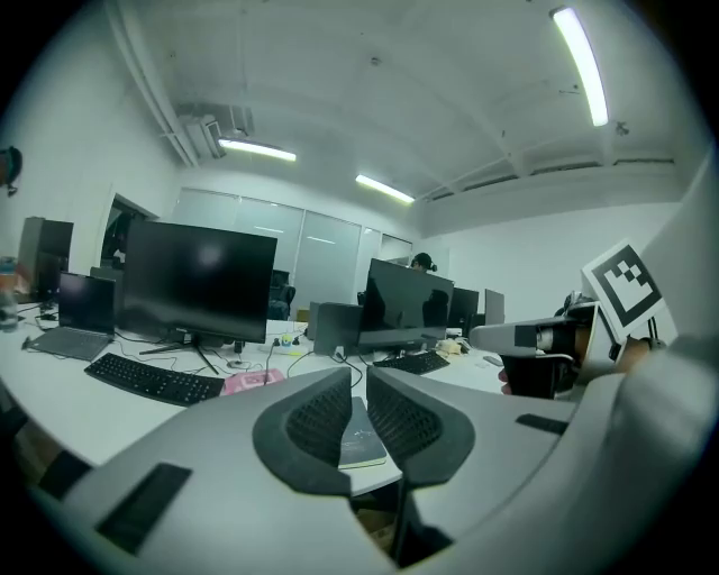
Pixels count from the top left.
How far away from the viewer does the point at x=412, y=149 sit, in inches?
104.9 in.
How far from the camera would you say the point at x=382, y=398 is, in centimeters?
Roughly 9.1 cm from the viewpoint.
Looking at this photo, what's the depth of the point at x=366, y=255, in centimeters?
Roughly 382.1 cm.
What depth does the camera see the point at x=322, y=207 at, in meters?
3.364 m.
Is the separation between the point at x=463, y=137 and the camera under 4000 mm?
Yes.
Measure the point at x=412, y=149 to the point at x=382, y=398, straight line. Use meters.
3.793 m or so.
